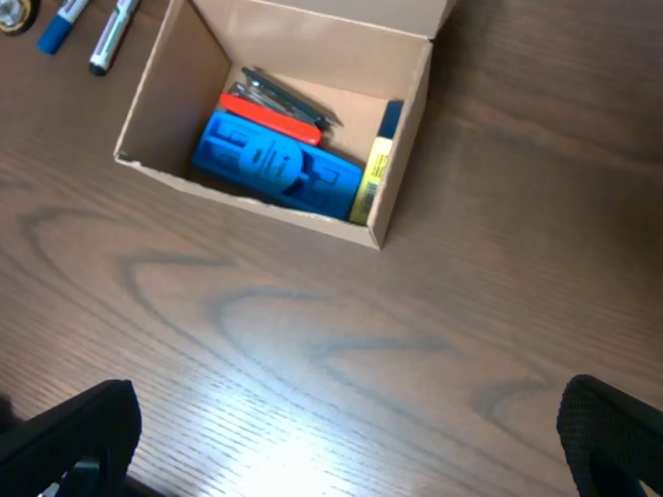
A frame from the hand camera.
How far is the red highlighter displaced sideways from the gripper fingers? (Unit: inches) Roughly is fine. 3 inches to the left
How much up-down offset separates the box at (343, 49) from the TCP's approach line in the tool frame? (Unit: inches) Roughly is fine. 3 inches up
would 16 inches of forward travel leave the gripper short of the box No
Compute the distance along the gripper's forward axis from the finger tips to the red highlighter. (Unit: inches) Roughly is fine. 13 inches
